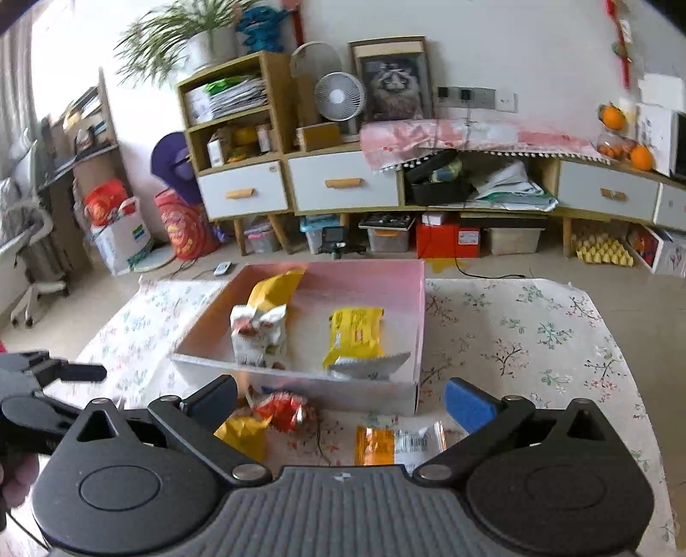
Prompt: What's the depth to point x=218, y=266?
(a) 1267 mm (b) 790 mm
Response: a

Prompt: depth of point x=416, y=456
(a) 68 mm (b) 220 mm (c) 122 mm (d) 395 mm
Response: b

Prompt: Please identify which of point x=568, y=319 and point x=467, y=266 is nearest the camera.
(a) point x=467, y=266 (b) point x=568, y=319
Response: b

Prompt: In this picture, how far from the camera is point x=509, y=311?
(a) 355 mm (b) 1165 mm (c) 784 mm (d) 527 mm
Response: a

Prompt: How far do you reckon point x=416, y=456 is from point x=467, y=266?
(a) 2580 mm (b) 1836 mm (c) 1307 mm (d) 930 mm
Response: d

